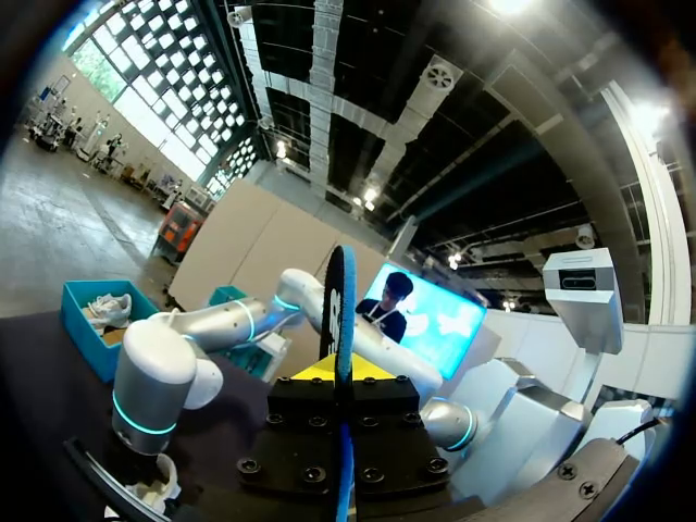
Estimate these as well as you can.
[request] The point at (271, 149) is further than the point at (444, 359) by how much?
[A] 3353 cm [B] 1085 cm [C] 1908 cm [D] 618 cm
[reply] D
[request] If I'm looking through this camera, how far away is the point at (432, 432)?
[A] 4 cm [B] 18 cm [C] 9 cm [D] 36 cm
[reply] D
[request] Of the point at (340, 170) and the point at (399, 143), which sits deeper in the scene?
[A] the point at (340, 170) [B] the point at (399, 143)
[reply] A
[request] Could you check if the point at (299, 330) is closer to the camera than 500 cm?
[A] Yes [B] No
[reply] A
